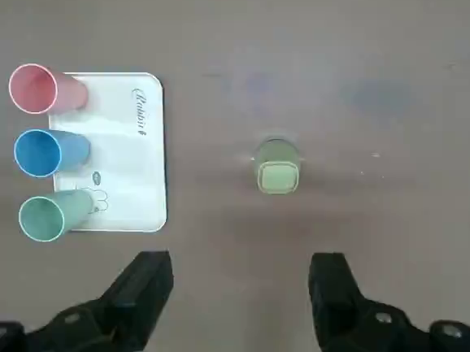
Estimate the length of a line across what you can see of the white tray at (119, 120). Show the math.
Real span ≈ 30.5 cm
Opposite edges: (104, 73), (110, 230)
Apparent span = √((110 - 104)² + (230 - 73)²) = 157 px
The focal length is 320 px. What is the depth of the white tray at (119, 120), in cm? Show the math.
Depth = focal length · real span / apparent span = 320 · 30.5 / 157 = 62.2 cm
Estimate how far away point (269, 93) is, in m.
0.582
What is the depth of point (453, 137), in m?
0.582
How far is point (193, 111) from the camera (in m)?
0.591
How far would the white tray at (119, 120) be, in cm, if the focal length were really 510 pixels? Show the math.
Depth = focal length · real span / apparent span = 510 · 30.5 / 157 = 99.1 cm
